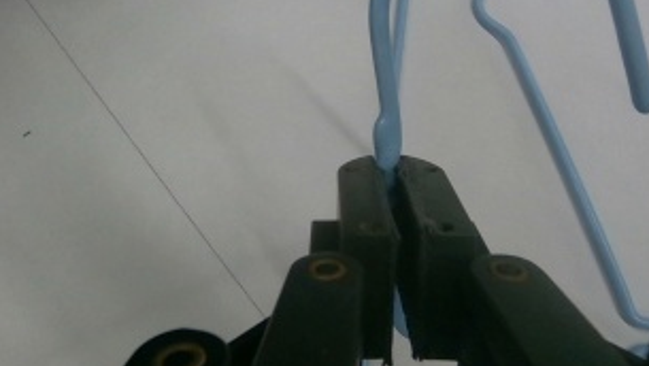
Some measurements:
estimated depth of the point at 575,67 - 20.1 centimetres.
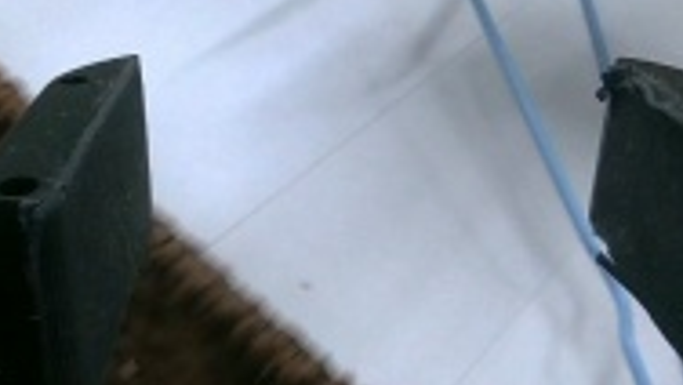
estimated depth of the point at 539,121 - 33.5 centimetres.
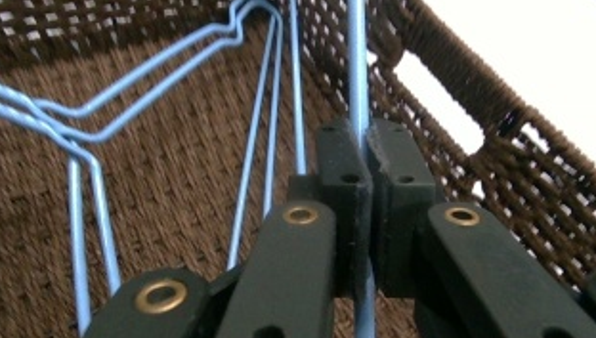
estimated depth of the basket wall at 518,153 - 21.8 centimetres.
